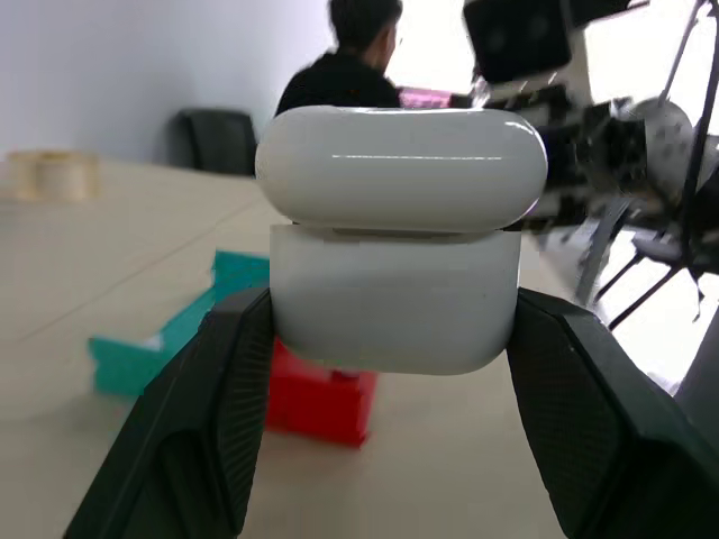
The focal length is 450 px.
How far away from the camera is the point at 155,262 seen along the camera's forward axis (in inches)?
18.28

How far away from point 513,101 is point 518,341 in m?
0.155

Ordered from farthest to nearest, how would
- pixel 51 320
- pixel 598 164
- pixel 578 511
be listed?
1. pixel 51 320
2. pixel 598 164
3. pixel 578 511

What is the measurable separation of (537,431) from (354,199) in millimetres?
53

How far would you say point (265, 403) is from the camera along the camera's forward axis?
0.277ft

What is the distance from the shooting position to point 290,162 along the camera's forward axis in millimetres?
78

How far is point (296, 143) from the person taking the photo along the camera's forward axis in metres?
0.078

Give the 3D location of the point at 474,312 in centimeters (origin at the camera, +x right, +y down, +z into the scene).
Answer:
(2.2, 0.8, 8.5)

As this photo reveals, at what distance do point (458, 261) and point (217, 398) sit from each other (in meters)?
0.049

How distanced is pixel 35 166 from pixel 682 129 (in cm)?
80.0

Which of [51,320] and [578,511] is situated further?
[51,320]

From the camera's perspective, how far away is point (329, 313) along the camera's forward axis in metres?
0.089

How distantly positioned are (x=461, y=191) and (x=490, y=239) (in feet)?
0.042

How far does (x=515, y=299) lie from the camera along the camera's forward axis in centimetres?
8.7

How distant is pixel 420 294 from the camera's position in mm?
86

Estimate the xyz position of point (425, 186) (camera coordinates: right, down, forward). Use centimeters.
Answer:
(1.1, -1.5, 7.7)

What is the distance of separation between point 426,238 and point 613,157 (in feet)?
0.501

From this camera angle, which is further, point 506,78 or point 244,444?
point 506,78

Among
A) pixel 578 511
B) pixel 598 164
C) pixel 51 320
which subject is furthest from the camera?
pixel 51 320

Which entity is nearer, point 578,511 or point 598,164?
point 578,511

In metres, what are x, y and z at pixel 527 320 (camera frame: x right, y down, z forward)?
(0.032, 0.009, 0.085)

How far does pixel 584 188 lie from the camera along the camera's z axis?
0.195 metres

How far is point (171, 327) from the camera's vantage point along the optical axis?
0.323 metres
